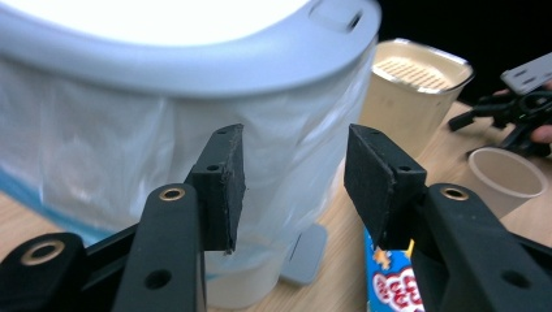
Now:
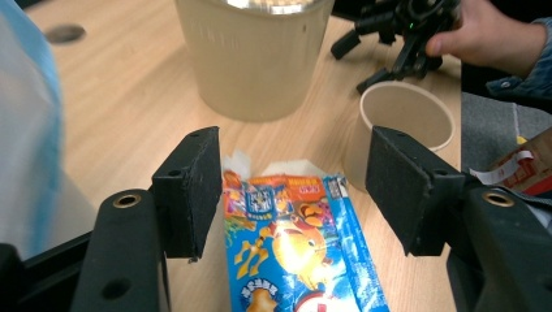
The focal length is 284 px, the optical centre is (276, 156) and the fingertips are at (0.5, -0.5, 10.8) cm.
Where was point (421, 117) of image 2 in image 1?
[518, 179]
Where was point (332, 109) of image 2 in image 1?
[442, 165]
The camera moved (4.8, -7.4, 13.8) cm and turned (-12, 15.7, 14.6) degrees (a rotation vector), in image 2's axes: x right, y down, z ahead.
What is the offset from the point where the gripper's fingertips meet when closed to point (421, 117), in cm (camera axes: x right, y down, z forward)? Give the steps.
Match in image 1: (518, 179)
Lens distortion: small
With the camera's turn undone = (518, 179) rotated by (12, -15.7, -14.6) degrees = (403, 76)
Parallax in y = 76 - 117 = -41 px
Pixels from centre = 76 - 156 = -80 px
Depth = (focal length * move down - pixels from centre * move ahead) / parallax = (284 * (-7.4) - (-80) * 13.8) / (-41) = (-2101.6 - (-1104)) / (-41) = -997.6 / (-41) = 24.3 cm
Right of the camera = (x - centre x) * depth / focal length = (421 - 276) * 24.3 / 284 = 12.4 cm
Down from the camera = (y - centre y) * depth / focal length = (117 - 156) * 24.3 / 284 = -3.3 cm
From the fingertips = (right, down, depth) - fingertips = (12.4, -3.3, 24.3) - (0.5, -0.5, 10.8) = (11.9, -2.8, 13.5) cm
Would the fingertips close on that exact spot? no
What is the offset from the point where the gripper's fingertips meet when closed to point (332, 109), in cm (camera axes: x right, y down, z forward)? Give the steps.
Match in image 1: (442, 165)
Lens distortion: small
With the camera's turn undone = (442, 165) rotated by (12, -15.7, -14.6) degrees = (344, 78)
Parallax in y = 78 - 109 = -31 px
Pixels from centre = 78 - 156 = -78 px
Depth = (focal length * move down - pixels from centre * move ahead) / parallax = (284 * (-7.4) - (-78) * 13.8) / (-31) = (-2101.6 - (-1076.4)) / (-31) = -1025.2 / (-31) = 33.1 cm
Right of the camera = (x - centre x) * depth / focal length = (332 - 276) * 33.1 / 284 = 6.5 cm
Down from the camera = (y - centre y) * depth / focal length = (109 - 156) * 33.1 / 284 = -5.5 cm
From the fingertips = (right, down, depth) - fingertips = (6.5, -5.5, 33.1) - (0.5, -0.5, 10.8) = (6.0, -5.0, 22.3) cm
Would the fingertips close on that exact spot? no
